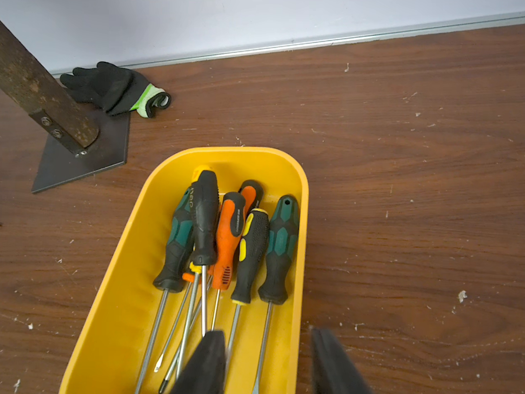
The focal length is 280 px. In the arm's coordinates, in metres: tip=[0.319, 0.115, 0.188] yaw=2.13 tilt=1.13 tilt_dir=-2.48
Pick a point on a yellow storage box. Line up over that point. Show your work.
Yellow storage box: pixel (99, 380)
Where the gripper would land: (291, 381)
Offset right in the picture ≈ -0.155 m
Offset up in the picture ≈ 0.004 m
Picture right, in the arm's axes = (cos(yaw), sin(yaw)) = (cos(2.13), sin(2.13)) = (-0.531, 0.848)
Picture up, in the arm's axes = (-sin(yaw), cos(yaw)) = (-0.848, -0.531)
Move = offset right × picture right + offset up × picture up = -0.155 × (-0.531, 0.848) + 0.004 × (-0.848, -0.531) = (0.079, -0.134) m
New position = tip + move = (0.319, 0.115) + (0.079, -0.134) = (0.398, -0.019) m
Distance to move = √(0.079² + (-0.134)²) = 0.156 m
Lined up to begin with (within 0.02 m)? 0.156 ≥ 0.02, so no
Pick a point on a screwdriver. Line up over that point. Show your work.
Screwdriver: pixel (282, 236)
Where the gripper would land: (291, 381)
Offset right in the picture ≈ -0.003 m
Offset up in the picture ≈ 0.114 m
Picture right, in the arm's axes = (cos(yaw), sin(yaw)) = (cos(2.13), sin(2.13)) = (-0.531, 0.848)
Picture up, in the arm's axes = (-sin(yaw), cos(yaw)) = (-0.848, -0.531)
Move = offset right × picture right + offset up × picture up = -0.003 × (-0.531, 0.848) + 0.114 × (-0.848, -0.531) = (-0.095, -0.063) m
New position = tip + move = (0.319, 0.115) + (-0.095, -0.063) = (0.224, 0.052) m
Distance to move = √((-0.095)² + (-0.063)²) = 0.114 m
Lined up to begin with (within 0.02 m)? 0.114 ≥ 0.02, so no
